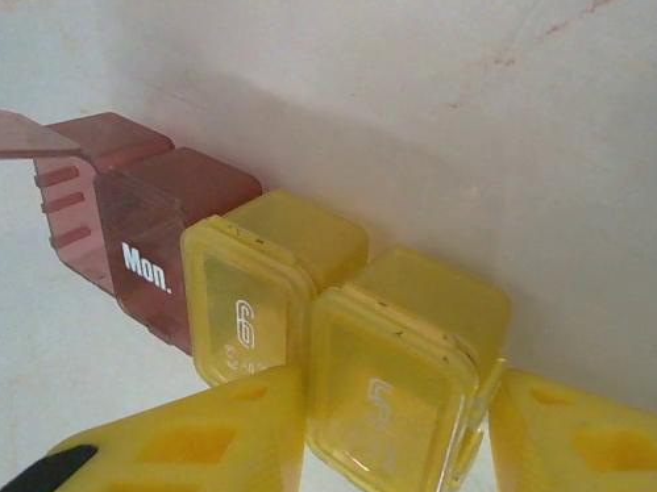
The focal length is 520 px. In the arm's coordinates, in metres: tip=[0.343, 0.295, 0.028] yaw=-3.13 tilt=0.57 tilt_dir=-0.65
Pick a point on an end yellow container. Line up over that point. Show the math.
End yellow container: pixel (394, 397)
Where the gripper would land: (401, 392)
Error right in the picture ≈ 0.005 m
Error up in the picture ≈ 0.006 m
Picture right, in the arm's axes = (cos(yaw), sin(yaw)) = (cos(-3.13), sin(-3.13)) = (-1.000, -0.012)
Picture up, in the arm's axes = (-sin(yaw), cos(yaw)) = (0.012, -1.000)
Move = error right × picture right + error up × picture up = 0.005 × (-1.000, -0.012) + 0.006 × (0.012, -1.000) = (-0.005, -0.006) m
Goal = tip + move = (0.343, 0.295) + (-0.005, -0.006) = (0.338, 0.289) m
Distance to move = √((-0.005)² + (-0.006)²) = 0.008 m
Lined up already (within 0.02 m)? 0.008 < 0.02, so yes
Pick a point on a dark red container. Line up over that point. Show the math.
Dark red container: pixel (153, 240)
Where the gripper would land: (401, 392)
Error right in the picture ≈ -0.049 m
Error up in the picture ≈ 0.026 m
Picture right, in the arm's axes = (cos(yaw), sin(yaw)) = (cos(-3.13), sin(-3.13)) = (-1.000, -0.012)
Picture up, in the arm's axes = (-sin(yaw), cos(yaw)) = (0.012, -1.000)
Move = error right × picture right + error up × picture up = -0.049 × (-1.000, -0.012) + 0.026 × (0.012, -1.000) = (0.049, -0.025) m
Goal = tip + move = (0.343, 0.295) + (0.049, -0.025) = (0.392, 0.270) m
Distance to move = √(0.049² + (-0.025)²) = 0.055 m
Lined up already (within 0.02 m)? 0.055 ≥ 0.02, so no
